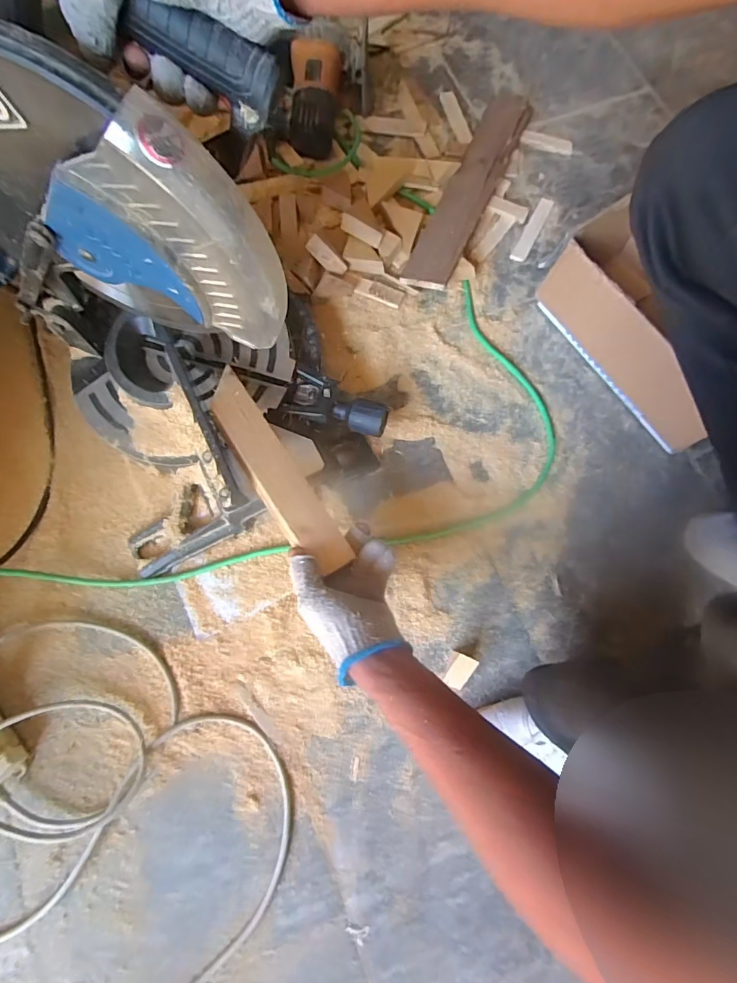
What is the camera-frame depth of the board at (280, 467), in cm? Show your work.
Opposite edges: (217, 389), (338, 570)
True size parallel to the image plane ≈ 23.6 cm
Size in the image = √((338 − 217)² + (570 − 389)²) = 218 px
Focal length ≈ 460 px
Distance = focal length × true size / size in the image = 460 × 23.6 / 218 = 49.8 cm
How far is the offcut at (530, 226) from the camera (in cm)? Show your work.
Opposite edges: (548, 198), (515, 262)
True size parallel to the image plane ≈ 10.9 cm
Size in the image = √((548 − 515)² + (262 − 198)²) = 72 px
Distance = focal length × true size / size in the image = 460 × 10.9 / 72 = 69.6 cm
